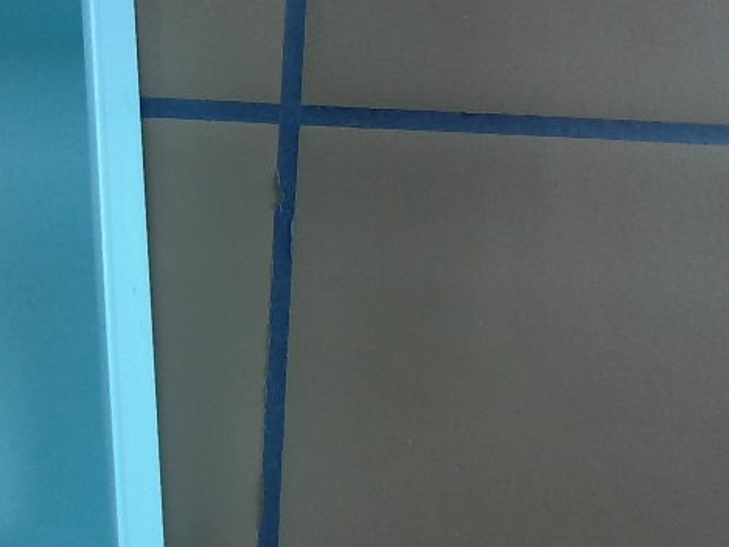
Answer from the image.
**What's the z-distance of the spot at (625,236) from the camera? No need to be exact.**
37 cm

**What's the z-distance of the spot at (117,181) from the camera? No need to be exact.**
28 cm

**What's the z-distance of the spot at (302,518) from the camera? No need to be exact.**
36 cm

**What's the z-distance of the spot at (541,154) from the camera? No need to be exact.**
37 cm

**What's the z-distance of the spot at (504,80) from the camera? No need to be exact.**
37 cm

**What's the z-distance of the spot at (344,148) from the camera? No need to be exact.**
36 cm

